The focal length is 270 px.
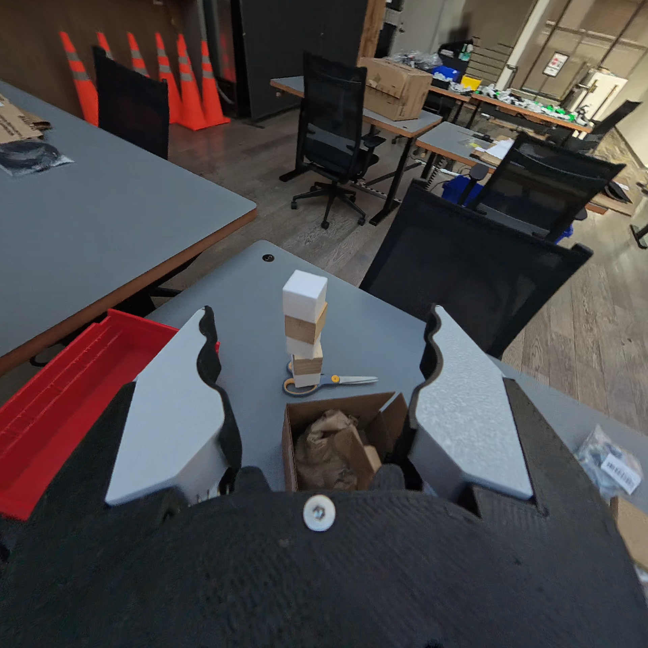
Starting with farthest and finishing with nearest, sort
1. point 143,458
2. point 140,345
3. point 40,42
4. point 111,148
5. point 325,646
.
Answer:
point 40,42 > point 111,148 > point 140,345 > point 143,458 > point 325,646

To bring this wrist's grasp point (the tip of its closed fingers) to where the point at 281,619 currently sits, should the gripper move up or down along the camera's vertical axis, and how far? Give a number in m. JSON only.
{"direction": "down", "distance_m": 0.055}

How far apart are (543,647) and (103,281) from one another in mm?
670

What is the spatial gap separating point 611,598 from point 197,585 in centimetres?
6.6

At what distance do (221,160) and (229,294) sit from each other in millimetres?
2785

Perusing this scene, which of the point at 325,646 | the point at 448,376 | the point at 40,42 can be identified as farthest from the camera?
the point at 40,42

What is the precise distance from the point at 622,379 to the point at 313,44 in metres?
5.239

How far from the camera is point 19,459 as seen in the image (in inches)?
15.48

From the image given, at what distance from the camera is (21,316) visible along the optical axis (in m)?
0.448

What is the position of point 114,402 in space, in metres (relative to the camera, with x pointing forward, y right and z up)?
(0.077, -0.059, -0.022)

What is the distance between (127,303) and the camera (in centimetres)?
62.7

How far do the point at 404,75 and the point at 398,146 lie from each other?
8.247ft

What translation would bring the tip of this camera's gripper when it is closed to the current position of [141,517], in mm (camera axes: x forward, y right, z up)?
(-100, -34, -51)

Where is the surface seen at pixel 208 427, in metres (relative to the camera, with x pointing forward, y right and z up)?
(0.070, -0.030, -0.027)

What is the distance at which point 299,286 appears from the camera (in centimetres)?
36.7

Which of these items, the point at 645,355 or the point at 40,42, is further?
the point at 40,42

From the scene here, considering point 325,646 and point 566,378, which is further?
point 566,378

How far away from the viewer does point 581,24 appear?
462.3 centimetres

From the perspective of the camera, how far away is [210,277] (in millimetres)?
710

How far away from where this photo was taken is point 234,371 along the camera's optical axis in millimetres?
557

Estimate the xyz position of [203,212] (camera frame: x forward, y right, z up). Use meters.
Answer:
(0.704, -0.312, 0.290)

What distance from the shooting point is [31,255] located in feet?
1.740

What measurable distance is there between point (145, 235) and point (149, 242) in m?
0.030

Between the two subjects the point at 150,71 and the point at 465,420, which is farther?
the point at 150,71

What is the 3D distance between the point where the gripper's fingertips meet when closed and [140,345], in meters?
0.534

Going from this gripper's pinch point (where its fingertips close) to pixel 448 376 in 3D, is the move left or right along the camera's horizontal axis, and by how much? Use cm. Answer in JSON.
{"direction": "right", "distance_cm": 4.1}

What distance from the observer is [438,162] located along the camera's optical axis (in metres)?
2.319
